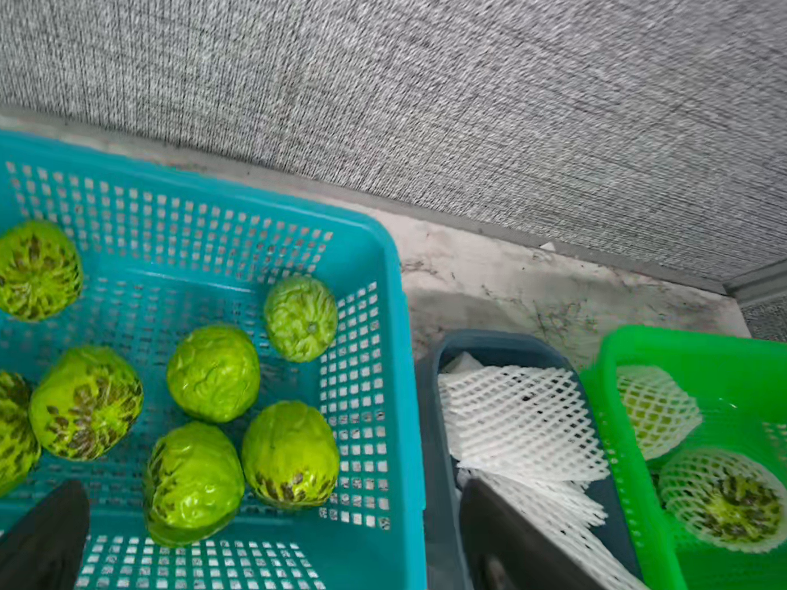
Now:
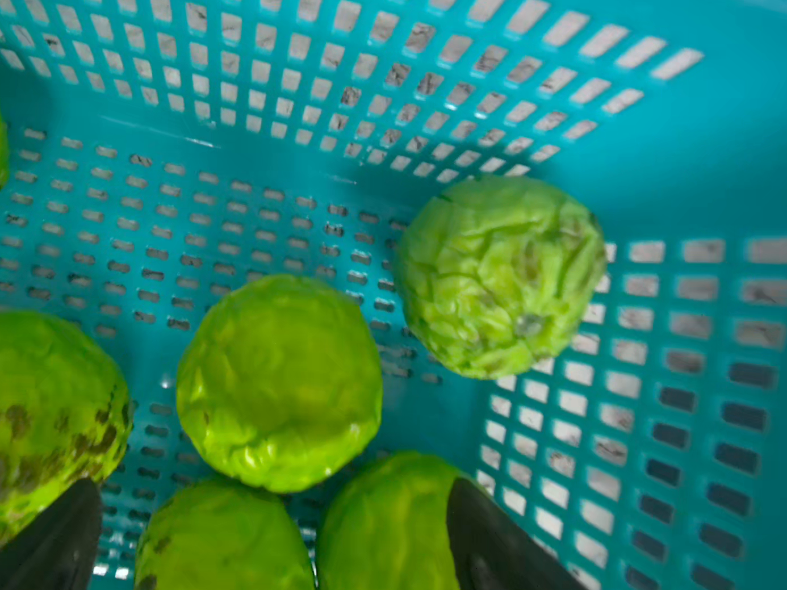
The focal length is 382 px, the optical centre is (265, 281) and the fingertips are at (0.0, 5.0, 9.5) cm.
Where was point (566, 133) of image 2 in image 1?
[314, 259]
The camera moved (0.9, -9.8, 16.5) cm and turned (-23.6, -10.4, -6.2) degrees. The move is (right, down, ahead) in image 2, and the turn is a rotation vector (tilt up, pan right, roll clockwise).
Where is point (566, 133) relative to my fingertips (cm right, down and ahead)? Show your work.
In image 1: (314, 259)
Lens distortion: small
Corrected for the turn = (314, 259) rotated by (23.6, 10.4, 6.2) degrees = (410, 93)
Disparity in x = 410 - 566 = -156 px
Pixels from centre = 410 - 265 = 145 px
Depth = (focal length * move right - pixels from centre * move ahead) / disparity = (382 * 0.9 - 145 * 16.5) / (-156) = (343.8 - 2392.5) / (-156) = -2048.7 / (-156) = 13.1 cm
Right of the camera ~ 10.4 cm
Down from the camera ~ -4.8 cm
From the fingertips = (right, down, depth) - fingertips = (10.4, -4.8, 13.1) - (0.0, 5.0, 9.5) = (10.4, -9.8, 3.6) cm
Between the fingers? no
